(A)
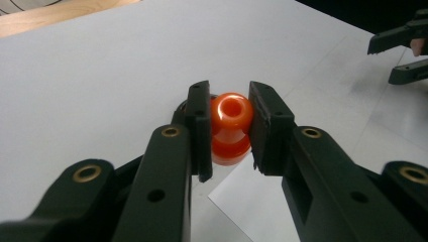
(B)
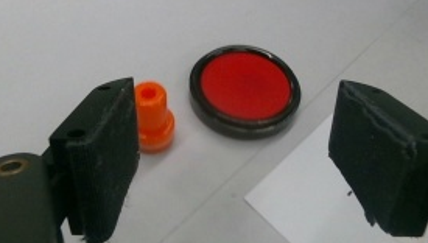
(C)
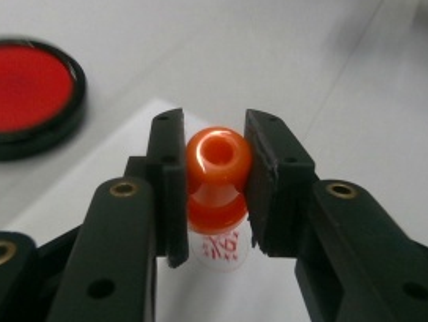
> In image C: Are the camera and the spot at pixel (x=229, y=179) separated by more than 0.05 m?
yes
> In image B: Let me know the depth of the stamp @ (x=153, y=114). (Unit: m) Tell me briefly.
That's 0.167 m.
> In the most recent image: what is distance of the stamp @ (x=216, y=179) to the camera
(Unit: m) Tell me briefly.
0.096 m, roughly.
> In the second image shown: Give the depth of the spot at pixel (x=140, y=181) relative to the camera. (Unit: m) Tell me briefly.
0.175 m or so.
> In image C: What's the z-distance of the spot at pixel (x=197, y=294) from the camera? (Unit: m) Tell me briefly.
Close to 0.125 m.
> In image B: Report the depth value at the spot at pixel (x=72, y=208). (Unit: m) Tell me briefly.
Looks like 0.079 m.
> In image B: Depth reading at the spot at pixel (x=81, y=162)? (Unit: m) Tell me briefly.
About 0.075 m from the camera.
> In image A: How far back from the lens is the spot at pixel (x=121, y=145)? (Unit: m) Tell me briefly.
The camera is 0.192 m from the spot at pixel (x=121, y=145).
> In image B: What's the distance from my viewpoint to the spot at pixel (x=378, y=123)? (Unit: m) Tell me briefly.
I'd estimate 0.089 m.
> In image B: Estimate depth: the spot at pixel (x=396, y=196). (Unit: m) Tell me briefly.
Approximately 0.081 m.
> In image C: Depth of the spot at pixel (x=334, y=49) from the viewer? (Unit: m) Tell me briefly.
About 0.245 m from the camera.
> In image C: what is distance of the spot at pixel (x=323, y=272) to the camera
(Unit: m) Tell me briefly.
I'd estimate 0.075 m.
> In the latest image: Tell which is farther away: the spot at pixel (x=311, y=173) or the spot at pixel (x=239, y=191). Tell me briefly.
the spot at pixel (x=239, y=191)
